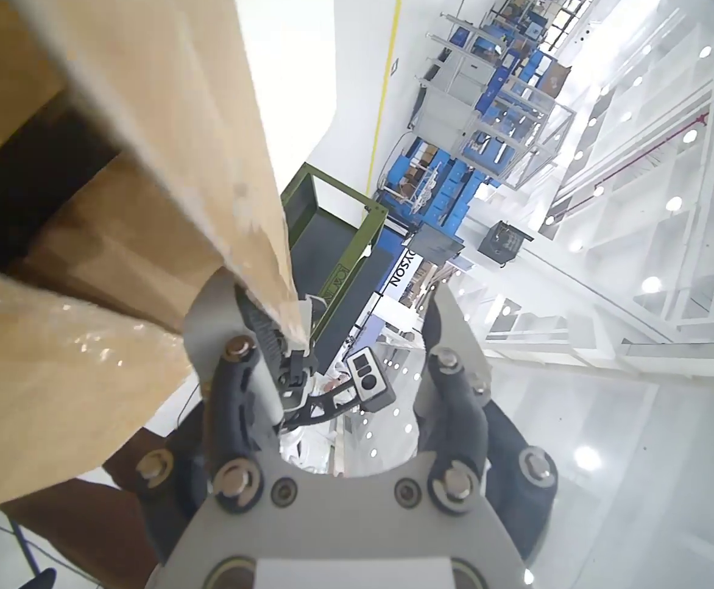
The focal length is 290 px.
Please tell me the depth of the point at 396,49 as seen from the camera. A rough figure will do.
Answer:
The point at 396,49 has a depth from the camera of 2.4 metres.
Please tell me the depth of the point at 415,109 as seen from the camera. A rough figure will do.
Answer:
The point at 415,109 has a depth from the camera of 4.4 metres.
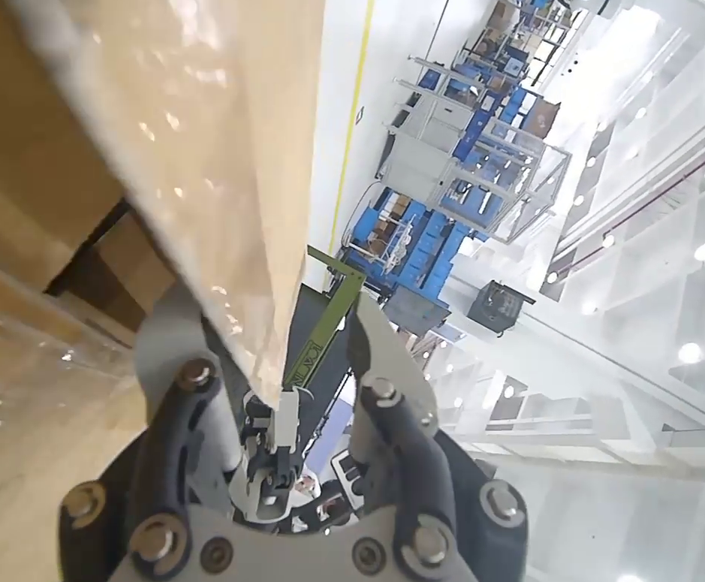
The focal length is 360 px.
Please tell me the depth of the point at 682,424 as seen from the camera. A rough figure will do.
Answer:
The point at 682,424 has a depth from the camera of 5.0 metres.
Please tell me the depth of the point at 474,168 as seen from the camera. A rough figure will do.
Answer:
The point at 474,168 has a depth from the camera of 4.8 metres.
